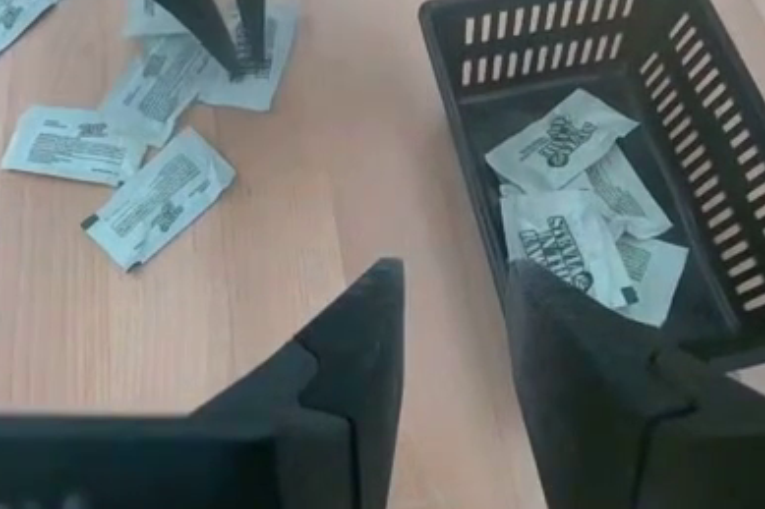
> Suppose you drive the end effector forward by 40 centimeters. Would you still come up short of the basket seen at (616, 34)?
No.
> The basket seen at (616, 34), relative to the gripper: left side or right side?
Right.
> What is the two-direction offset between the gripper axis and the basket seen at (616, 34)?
8.8 centimeters to the right / 2.5 centimeters up.
